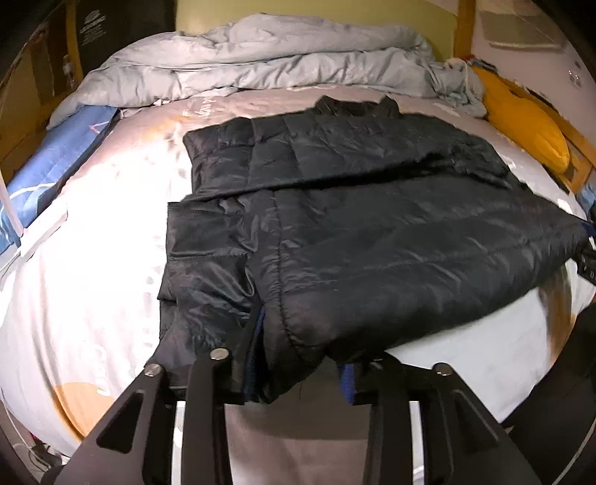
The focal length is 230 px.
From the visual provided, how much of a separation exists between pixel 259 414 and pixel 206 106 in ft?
2.098

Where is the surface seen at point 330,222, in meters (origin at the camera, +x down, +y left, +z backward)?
(-0.018, -0.021, -0.145)

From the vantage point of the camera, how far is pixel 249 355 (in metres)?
0.077

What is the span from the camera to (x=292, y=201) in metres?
0.160

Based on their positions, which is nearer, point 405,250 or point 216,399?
point 216,399

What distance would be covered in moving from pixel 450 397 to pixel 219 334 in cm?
10.5

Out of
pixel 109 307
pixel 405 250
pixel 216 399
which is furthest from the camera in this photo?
pixel 109 307

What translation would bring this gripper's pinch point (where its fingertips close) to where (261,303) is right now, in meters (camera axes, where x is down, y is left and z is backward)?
(-0.009, 0.017, 0.022)

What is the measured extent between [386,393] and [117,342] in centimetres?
18.6

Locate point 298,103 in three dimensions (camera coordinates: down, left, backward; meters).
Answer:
(-0.357, -0.002, -0.471)

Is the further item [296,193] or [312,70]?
[312,70]

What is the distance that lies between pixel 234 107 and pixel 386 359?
0.585 m

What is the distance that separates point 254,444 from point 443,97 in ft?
3.799

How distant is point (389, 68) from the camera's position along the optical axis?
0.550 metres

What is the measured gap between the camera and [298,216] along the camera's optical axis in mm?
149

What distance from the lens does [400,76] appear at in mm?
561

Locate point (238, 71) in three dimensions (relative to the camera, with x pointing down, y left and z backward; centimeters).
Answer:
(-53.0, 17.6, -50.4)

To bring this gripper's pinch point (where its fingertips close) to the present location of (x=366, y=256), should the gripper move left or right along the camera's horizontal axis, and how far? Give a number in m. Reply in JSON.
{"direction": "right", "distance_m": 0.037}

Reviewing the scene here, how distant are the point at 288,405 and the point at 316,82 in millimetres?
766

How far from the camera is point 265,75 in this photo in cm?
52.9

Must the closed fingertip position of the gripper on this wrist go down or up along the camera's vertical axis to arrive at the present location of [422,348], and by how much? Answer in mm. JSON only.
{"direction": "down", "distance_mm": 30}

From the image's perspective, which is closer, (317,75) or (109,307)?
(109,307)

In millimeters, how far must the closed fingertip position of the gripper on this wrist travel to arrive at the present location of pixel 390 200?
107

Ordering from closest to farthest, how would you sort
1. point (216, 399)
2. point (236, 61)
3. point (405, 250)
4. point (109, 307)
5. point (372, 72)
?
point (216, 399), point (405, 250), point (109, 307), point (236, 61), point (372, 72)

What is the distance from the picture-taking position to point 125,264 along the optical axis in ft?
0.572

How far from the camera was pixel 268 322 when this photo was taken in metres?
0.096

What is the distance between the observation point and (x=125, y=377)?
11.3 cm
